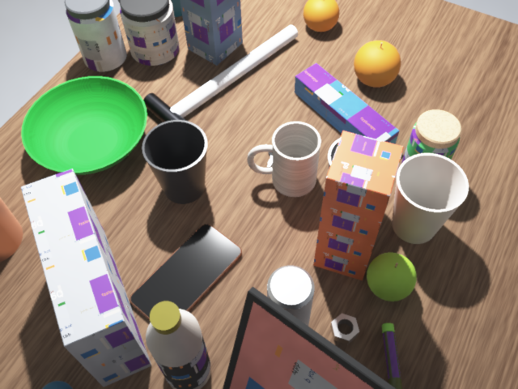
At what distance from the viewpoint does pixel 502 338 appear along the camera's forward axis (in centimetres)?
73.0

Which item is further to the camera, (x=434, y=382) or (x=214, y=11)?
(x=214, y=11)

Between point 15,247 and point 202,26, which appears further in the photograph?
point 202,26

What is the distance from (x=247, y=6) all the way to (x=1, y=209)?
1.968ft

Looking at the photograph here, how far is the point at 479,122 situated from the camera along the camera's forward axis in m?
0.923

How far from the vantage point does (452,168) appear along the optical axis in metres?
0.748

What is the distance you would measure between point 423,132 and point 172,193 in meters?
0.363

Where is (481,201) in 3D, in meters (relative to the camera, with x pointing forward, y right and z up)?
(0.842, 0.332, -0.010)

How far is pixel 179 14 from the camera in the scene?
3.519ft

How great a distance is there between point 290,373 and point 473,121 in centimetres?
56.8

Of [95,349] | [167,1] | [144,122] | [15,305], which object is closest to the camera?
[95,349]

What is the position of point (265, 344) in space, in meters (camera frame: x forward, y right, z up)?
(0.565, 0.006, -0.149)

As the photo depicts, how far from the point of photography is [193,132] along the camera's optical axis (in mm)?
807

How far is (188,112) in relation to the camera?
930 mm

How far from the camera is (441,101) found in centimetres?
94.9

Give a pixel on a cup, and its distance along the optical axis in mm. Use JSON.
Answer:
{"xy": [177, 153], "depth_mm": 848}

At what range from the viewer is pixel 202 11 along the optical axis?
0.918 metres

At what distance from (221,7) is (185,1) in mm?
61

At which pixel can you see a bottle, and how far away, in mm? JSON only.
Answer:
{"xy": [178, 346], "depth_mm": 579}
